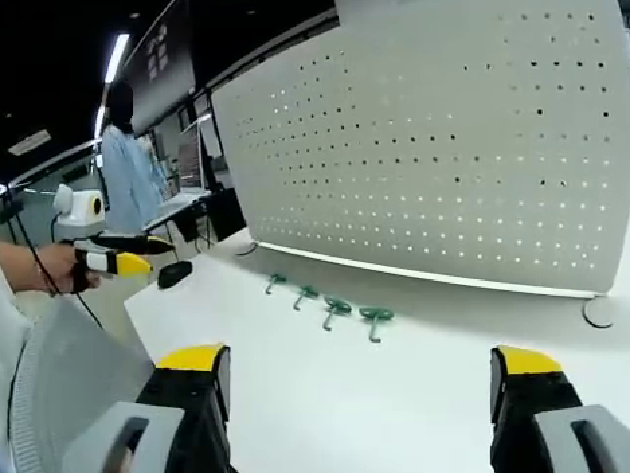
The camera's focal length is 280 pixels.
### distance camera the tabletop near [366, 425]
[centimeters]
It's about 22 cm away.

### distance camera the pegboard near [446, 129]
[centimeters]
Depth: 28 cm.

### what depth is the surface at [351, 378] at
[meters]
Roughly 0.28 m from the viewpoint.

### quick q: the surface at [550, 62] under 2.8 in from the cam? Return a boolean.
false

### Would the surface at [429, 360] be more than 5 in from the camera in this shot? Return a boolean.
true

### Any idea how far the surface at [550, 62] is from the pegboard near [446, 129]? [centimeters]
Just about 15 cm.

